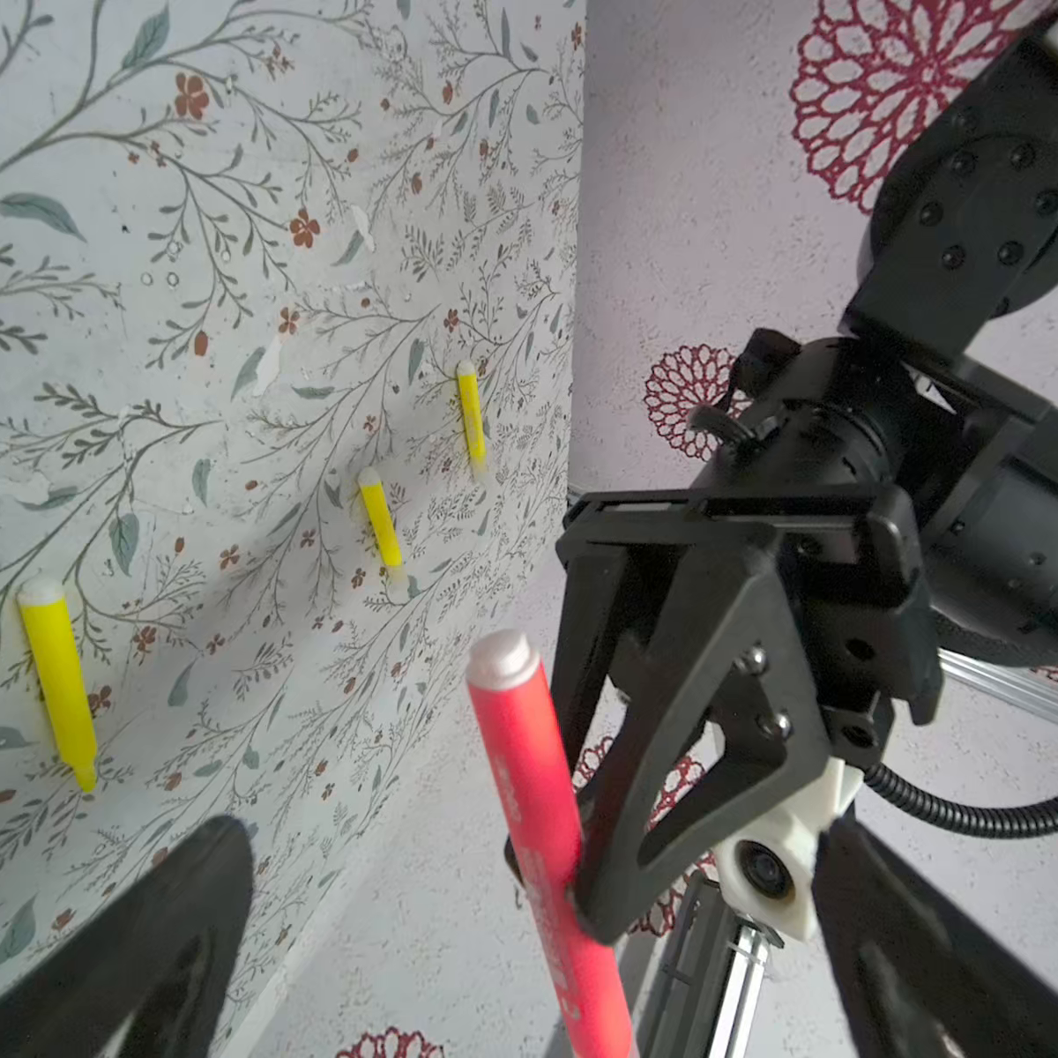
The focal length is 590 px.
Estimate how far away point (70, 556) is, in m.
0.266
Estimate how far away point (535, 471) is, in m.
0.752
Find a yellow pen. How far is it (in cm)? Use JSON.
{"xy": [44, 611], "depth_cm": 25.2}
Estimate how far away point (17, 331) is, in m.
0.220
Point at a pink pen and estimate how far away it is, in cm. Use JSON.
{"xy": [502, 674], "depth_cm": 11.1}
